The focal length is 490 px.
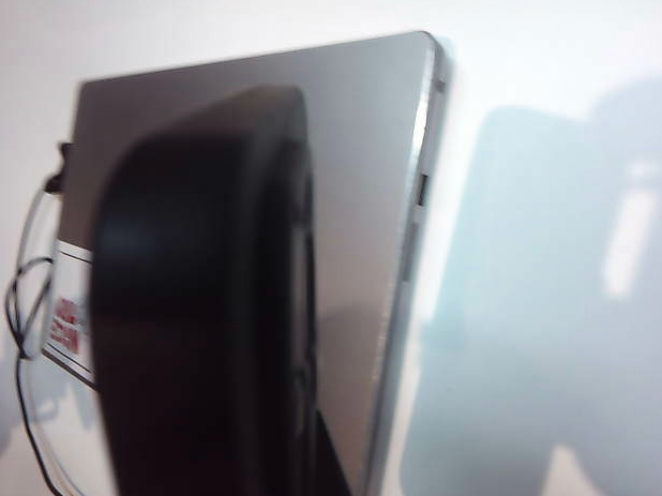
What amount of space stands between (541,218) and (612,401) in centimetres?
7.0

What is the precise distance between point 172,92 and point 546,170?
24.8cm

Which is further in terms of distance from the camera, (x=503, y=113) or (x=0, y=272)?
(x=0, y=272)

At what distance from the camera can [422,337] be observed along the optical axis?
0.218 metres

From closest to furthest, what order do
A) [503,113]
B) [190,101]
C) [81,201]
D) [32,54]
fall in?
[503,113]
[190,101]
[81,201]
[32,54]

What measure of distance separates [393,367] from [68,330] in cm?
30.1

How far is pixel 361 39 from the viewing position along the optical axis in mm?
233

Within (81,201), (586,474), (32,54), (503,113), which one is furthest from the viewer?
(32,54)

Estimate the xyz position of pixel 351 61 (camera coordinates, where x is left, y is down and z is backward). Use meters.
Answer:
(-0.010, -0.090, -0.234)

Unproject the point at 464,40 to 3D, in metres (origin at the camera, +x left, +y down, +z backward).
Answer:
(-0.060, -0.093, -0.218)

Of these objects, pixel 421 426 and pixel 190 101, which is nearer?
pixel 421 426

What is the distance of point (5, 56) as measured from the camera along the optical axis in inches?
24.34

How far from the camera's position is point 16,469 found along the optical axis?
491mm

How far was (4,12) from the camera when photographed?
0.640 m

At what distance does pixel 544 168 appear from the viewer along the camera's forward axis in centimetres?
19.2

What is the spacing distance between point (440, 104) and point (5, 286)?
0.539 m

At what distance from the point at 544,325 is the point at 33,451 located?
48.4cm

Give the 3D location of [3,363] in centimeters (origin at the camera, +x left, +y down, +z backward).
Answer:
(35.5, 12.6, -53.3)

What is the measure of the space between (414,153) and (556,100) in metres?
0.058

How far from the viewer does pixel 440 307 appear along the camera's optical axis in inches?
8.43

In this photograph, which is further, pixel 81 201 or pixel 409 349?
pixel 81 201

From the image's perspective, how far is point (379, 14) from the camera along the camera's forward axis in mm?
249

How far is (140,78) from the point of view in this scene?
14.08 inches
